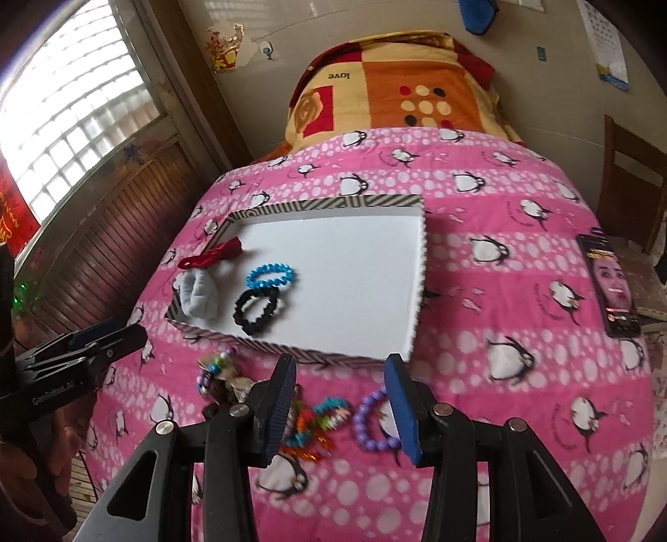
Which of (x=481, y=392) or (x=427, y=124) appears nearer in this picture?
(x=481, y=392)

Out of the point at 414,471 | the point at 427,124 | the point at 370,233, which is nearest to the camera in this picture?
the point at 414,471

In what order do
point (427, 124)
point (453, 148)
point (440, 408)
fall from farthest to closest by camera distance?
point (427, 124), point (453, 148), point (440, 408)

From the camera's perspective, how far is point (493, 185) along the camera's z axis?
0.32 metres

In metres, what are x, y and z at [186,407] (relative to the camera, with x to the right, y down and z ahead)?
(-0.185, 0.137, 0.258)

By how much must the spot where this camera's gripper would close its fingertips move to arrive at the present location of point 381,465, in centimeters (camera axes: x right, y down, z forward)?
(3.7, 10.6, 5.1)

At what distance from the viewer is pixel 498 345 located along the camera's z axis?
8.31 inches

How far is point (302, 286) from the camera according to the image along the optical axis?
1.037 ft

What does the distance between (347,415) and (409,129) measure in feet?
1.63

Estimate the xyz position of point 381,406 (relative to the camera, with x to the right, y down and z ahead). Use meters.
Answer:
(0.040, 0.098, 0.213)

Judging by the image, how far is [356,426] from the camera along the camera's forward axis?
7.96 inches

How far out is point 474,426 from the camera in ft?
0.21

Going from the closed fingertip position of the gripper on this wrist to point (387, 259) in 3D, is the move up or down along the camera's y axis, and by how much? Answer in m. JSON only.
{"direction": "up", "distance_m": 0.081}

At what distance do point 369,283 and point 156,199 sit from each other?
656 mm

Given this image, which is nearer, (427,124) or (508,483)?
(508,483)

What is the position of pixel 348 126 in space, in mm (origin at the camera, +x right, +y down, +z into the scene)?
(28, -372, 473)

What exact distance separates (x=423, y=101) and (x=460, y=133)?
12.8 centimetres

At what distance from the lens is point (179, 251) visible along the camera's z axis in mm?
458

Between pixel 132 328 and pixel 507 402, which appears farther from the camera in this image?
pixel 507 402

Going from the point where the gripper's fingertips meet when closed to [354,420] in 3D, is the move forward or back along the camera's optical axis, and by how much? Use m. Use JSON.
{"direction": "forward", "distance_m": 0.077}

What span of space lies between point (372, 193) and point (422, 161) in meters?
0.12

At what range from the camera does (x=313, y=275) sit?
0.32 meters

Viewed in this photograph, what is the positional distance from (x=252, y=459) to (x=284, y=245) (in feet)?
1.11

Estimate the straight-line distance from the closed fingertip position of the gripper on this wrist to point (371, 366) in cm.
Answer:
10.0

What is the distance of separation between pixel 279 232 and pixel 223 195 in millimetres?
258

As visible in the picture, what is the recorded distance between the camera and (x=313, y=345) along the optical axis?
26.6 centimetres

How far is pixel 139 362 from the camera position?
32.2 cm
